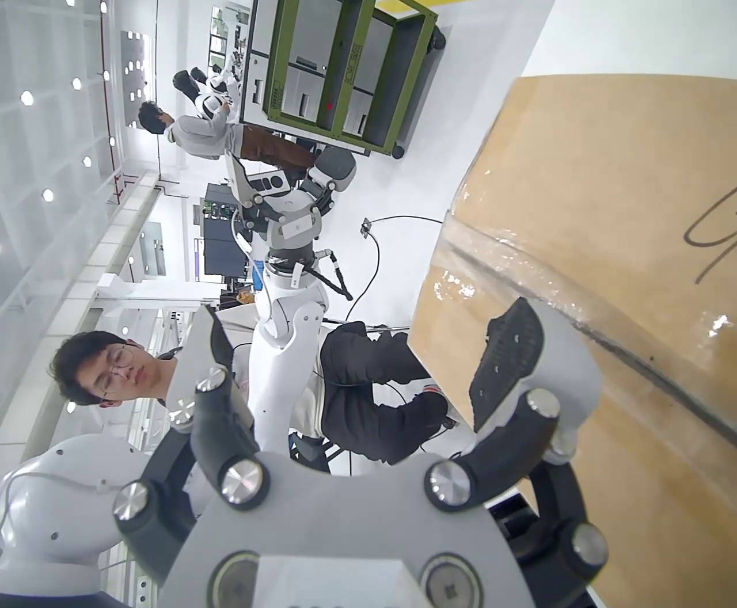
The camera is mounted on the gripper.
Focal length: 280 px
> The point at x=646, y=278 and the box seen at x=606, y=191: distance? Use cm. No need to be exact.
5
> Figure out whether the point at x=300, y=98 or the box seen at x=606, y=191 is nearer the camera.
box seen at x=606, y=191
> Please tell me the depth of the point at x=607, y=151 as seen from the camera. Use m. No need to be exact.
0.13
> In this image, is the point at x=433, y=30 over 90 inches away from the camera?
No
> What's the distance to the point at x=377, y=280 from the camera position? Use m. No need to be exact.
1.87
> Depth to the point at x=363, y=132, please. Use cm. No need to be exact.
169
